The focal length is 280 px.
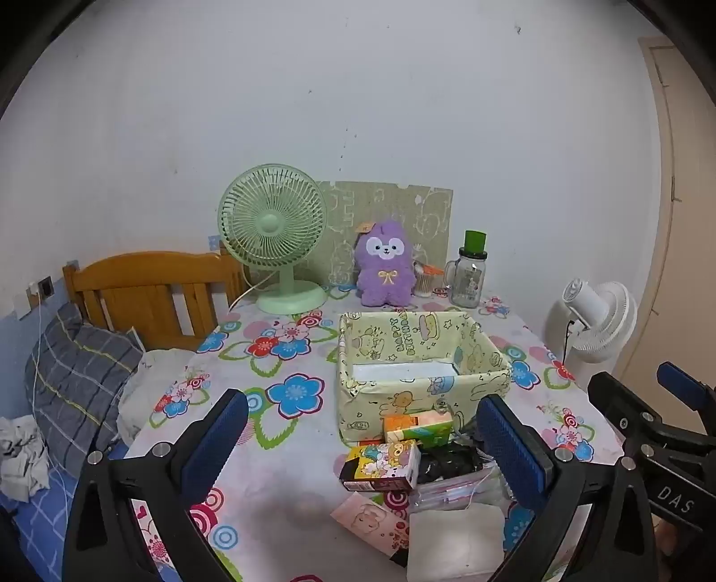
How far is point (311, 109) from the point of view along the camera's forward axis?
0.56 meters

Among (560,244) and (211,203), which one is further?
(560,244)

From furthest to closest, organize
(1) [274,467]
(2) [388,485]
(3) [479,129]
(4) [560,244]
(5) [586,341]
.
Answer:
(4) [560,244] → (5) [586,341] → (3) [479,129] → (1) [274,467] → (2) [388,485]

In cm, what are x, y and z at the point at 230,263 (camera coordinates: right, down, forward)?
(-35.8, -13.5, 68.6)

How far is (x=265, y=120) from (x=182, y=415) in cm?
69.5

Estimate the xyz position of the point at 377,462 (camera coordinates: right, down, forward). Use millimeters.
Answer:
(16, 147, 242)

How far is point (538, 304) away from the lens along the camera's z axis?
813mm

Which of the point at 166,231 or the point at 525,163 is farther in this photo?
the point at 166,231

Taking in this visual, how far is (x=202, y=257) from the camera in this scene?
68.0 cm

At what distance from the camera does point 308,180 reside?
465mm

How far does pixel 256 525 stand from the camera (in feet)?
0.64

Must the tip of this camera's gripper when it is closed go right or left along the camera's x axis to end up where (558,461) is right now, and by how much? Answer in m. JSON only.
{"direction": "right", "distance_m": 0.059}

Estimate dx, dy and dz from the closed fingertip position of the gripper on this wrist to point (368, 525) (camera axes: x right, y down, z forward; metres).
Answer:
(0.007, 0.163, 0.069)

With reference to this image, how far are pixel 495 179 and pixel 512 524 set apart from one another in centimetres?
77.9

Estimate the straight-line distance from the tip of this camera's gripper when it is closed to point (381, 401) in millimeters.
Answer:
153

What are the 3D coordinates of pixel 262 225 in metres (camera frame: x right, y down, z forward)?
(-0.180, -0.159, 0.464)

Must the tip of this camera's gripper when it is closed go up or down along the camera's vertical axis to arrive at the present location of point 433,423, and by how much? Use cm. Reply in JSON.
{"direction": "down", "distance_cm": 8.1}

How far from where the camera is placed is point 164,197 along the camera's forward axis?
62.1 cm

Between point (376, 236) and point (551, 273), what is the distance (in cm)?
61.9

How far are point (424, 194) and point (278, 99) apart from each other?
0.47 meters

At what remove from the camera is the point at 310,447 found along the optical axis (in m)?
0.30

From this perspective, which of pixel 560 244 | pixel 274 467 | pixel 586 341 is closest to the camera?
pixel 274 467

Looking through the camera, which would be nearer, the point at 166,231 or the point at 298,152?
the point at 298,152

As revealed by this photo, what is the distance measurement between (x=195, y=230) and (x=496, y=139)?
903 millimetres

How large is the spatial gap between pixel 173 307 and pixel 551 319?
1.33 m

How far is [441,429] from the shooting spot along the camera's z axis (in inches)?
10.41

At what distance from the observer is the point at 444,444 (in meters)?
0.28
